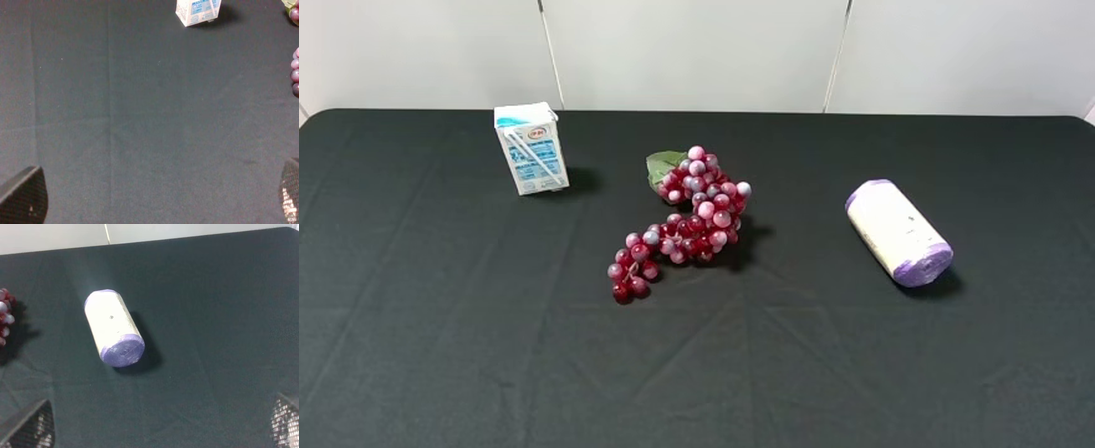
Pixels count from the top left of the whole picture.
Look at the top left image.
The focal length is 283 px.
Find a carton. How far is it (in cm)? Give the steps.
Location: (197, 11)
Edge pixels: (175, 13), (218, 13)
Size in the image = 218 − 175 = 43 px
Real size ≈ 7.3 cm
Depth = focal length × real size ÷ size in the image = 283 × 7.3 ÷ 43 = 48.0 cm
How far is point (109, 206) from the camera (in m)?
0.34
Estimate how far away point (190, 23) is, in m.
0.49
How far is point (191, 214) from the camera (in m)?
0.34
